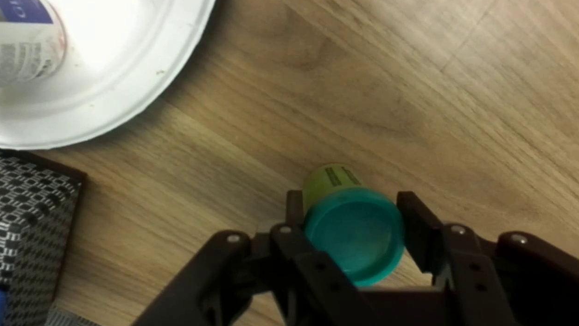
Q1. The spot at pixel (52, 286): how much farther than the white plate at (125, 98)? Roughly is fine.
A1. 4 cm

Q2. Could you estimate how far the upright green cup at (355, 234) is from the camera? Roughly is fine.
A2. 16 cm

Q3. What's the camera-distance offset of the spot at pixel (560, 143) beyond the spot at pixel (347, 246)? Roughly is fine.
A3. 4 cm

Q4. Less than 40 cm between the lens and the tabletop at (316, 111)? Yes or no?
A4. yes

Q5. Depth order question: does the spot at pixel (214, 308) come after the spot at pixel (60, 175) going away from the camera? Yes or no?
A5. no

